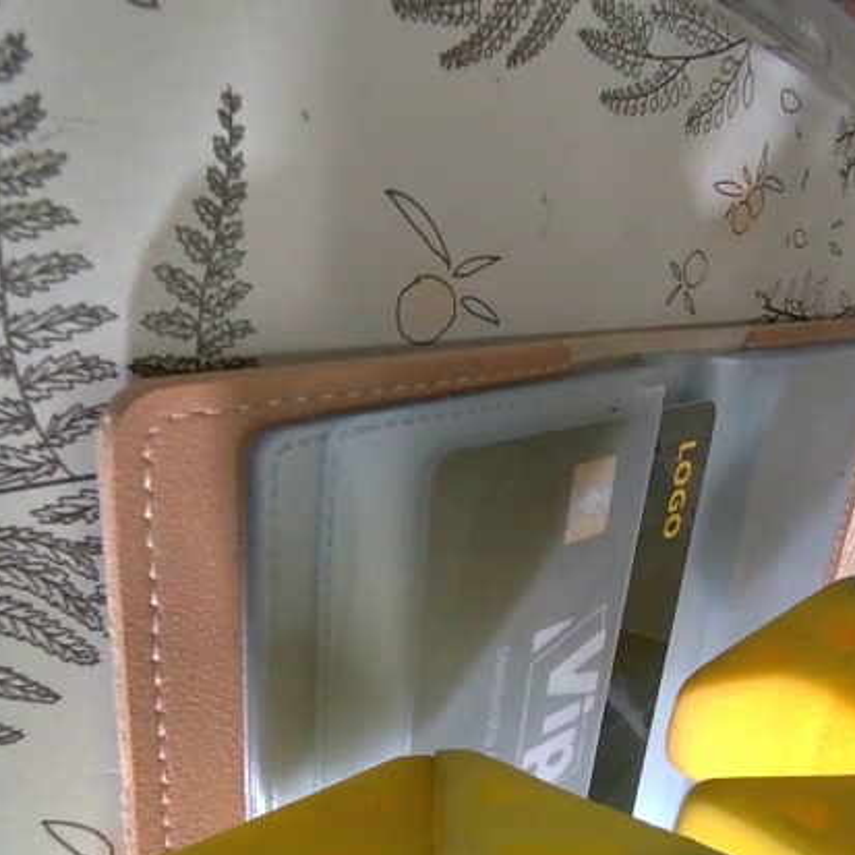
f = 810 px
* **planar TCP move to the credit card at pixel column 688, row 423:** 38 mm right and 29 mm up
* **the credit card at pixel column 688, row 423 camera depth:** 122 mm
